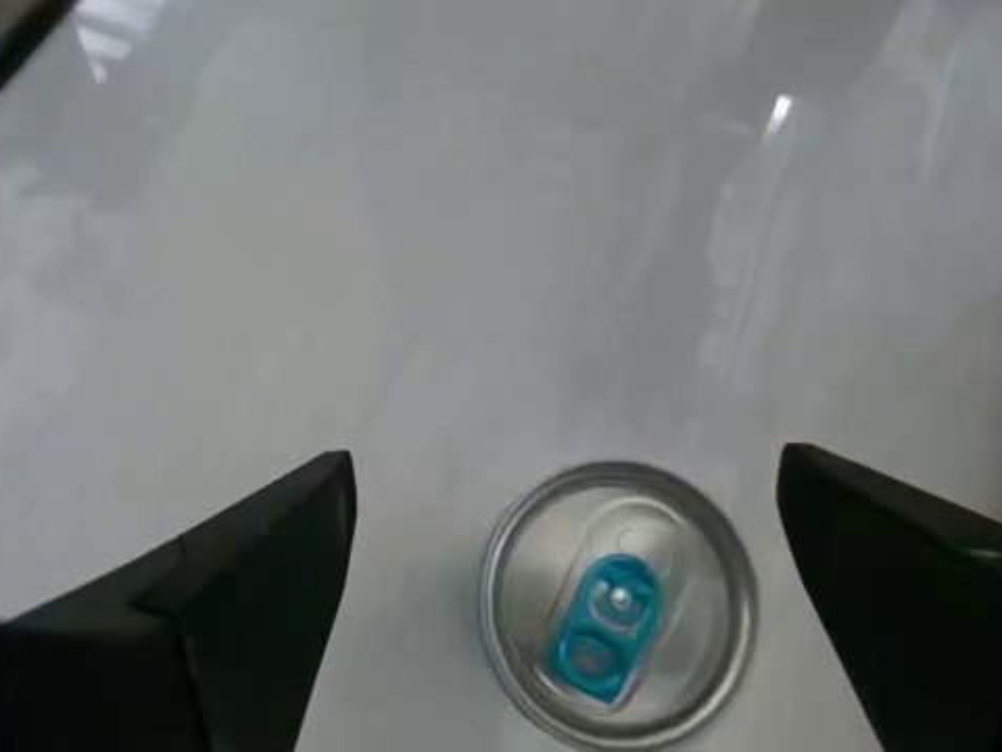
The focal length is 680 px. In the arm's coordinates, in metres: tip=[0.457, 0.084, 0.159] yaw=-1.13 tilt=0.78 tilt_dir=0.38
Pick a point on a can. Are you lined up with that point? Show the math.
Can: at (616, 577)
Where the gripper would land, going straight down: (552, 520)
Error right in the picture ~ 0.012 m
Error up in the picture ~ -0.010 m
Picture right, in the arm's axes = (cos(yaw), sin(yaw)) = (cos(-1.13), sin(-1.13)) = (0.427, -0.904)
Picture up, in the arm's axes = (-sin(yaw), cos(yaw)) = (0.904, 0.427)
Move = error right * picture right + error up * picture up = 0.012 * (0.427, -0.904) + (-0.010) * (0.904, 0.427) = (-0.004, -0.015) m
Target = tip + move = (0.457, 0.084) + (-0.004, -0.015) = (0.453, 0.069) m
Distance to move = sqrt((-0.004)**2 + (-0.015)**2) = 0.016 m
Lined up (within 0.02 m)? 0.016 < 0.02, so yes
